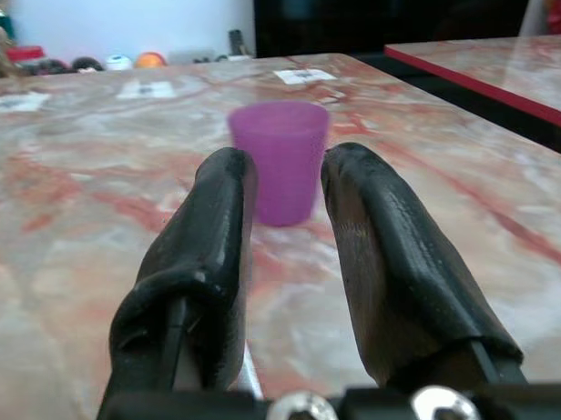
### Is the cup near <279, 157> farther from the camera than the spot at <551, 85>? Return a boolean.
False

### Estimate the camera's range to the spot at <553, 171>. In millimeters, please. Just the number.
362

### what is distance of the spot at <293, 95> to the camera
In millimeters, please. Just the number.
604

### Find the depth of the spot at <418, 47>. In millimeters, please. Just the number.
879

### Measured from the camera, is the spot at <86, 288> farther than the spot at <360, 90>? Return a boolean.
False

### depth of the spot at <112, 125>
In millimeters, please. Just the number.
508

